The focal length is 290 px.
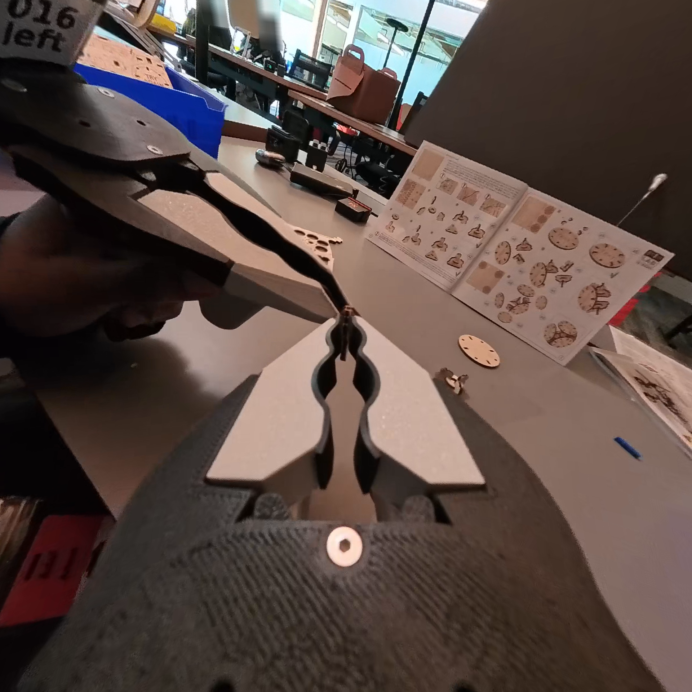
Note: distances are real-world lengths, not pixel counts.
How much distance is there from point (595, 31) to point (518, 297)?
342mm

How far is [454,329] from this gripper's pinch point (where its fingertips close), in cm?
25.4

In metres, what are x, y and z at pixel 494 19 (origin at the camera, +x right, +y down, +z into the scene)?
(0.214, -0.470, 0.417)

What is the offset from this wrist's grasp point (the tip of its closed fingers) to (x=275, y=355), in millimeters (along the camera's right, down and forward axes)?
(-58, 22, 84)

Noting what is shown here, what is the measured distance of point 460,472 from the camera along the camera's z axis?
0.066 meters

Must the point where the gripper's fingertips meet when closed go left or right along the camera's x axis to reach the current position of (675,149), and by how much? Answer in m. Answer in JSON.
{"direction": "right", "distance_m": 0.387}

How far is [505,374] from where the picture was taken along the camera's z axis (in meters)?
0.331

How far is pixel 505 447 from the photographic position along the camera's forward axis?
0.072 meters

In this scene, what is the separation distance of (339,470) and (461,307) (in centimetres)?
32.7

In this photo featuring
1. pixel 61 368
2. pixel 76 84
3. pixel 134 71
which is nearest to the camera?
pixel 76 84

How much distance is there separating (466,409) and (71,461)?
11.00 inches

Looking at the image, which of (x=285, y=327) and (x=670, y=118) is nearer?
(x=285, y=327)

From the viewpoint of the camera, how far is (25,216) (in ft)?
0.436

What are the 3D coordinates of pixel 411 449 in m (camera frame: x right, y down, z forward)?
(0.016, 0.025, 0.071)

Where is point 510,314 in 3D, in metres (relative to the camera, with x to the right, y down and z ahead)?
(0.233, -0.045, 0.411)

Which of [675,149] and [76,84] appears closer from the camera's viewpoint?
[76,84]

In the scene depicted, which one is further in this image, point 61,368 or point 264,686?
point 61,368

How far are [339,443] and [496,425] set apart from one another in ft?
0.506

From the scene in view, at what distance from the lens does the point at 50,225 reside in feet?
0.423

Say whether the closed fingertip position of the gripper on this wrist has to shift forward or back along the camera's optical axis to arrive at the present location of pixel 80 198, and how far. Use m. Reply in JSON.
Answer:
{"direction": "back", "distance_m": 0.055}

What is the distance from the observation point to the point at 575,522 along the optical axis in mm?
214

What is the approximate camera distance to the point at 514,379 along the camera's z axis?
32.9cm

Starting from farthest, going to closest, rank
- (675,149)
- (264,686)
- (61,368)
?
(675,149), (61,368), (264,686)

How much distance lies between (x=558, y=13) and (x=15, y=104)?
23.77 inches

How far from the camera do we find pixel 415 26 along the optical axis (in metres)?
4.669

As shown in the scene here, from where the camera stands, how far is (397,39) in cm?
478.8

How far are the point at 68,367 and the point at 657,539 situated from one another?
1.433 feet
